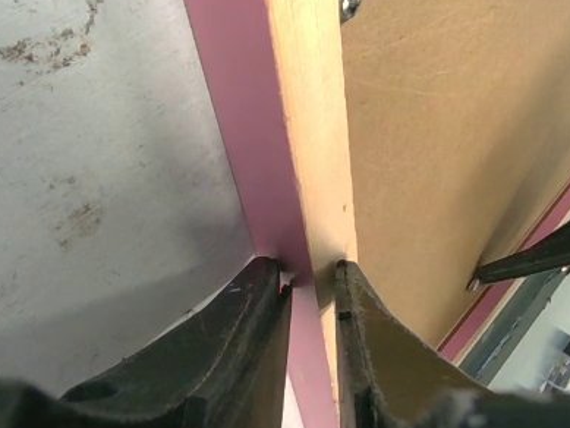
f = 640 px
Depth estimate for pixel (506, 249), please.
31.9 cm
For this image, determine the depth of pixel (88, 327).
12.4 cm
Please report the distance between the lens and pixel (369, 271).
19.8 cm
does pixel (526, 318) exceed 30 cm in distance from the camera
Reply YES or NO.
YES
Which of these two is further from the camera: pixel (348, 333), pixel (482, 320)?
pixel (482, 320)
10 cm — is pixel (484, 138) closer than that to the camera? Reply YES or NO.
NO
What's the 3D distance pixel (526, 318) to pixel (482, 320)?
23.5 cm
